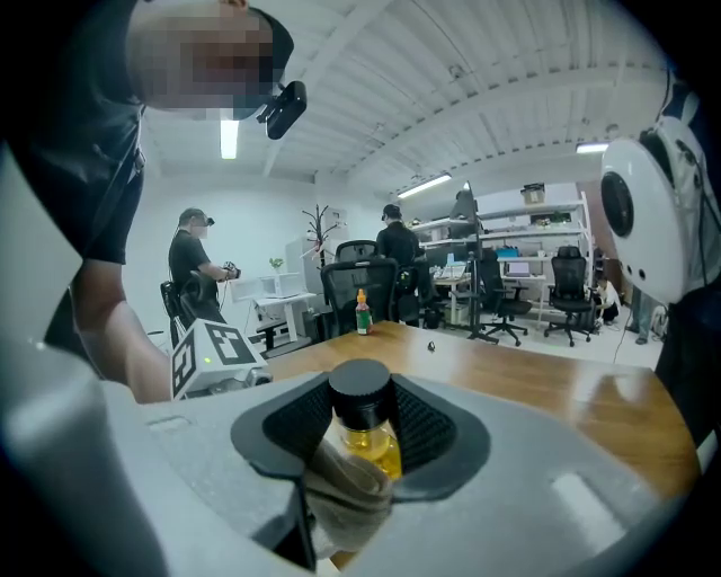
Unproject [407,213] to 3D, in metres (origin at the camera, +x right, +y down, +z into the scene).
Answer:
(1.196, -2.041, 4.231)

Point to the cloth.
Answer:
[345,484]

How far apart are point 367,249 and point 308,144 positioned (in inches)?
93.15

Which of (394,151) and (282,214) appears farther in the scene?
(282,214)

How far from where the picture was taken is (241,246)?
231.0 cm

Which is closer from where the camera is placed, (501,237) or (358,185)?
(501,237)

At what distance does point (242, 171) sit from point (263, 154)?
0.489 m

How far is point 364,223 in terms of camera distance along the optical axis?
349.1cm

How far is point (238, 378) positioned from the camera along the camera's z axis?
13.6 centimetres

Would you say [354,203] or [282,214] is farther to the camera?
[354,203]

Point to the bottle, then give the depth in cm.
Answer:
(366, 424), 8.4 cm

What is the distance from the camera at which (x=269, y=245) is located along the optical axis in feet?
8.408

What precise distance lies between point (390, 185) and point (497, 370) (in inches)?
168.19

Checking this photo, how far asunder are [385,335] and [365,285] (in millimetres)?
553

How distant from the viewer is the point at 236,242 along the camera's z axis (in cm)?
225.9

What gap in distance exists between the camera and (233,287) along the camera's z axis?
67.13 inches

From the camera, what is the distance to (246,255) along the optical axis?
7.742 ft

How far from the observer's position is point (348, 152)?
2430 mm

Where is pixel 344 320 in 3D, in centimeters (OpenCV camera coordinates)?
(-13.1, 22.1, 122.6)
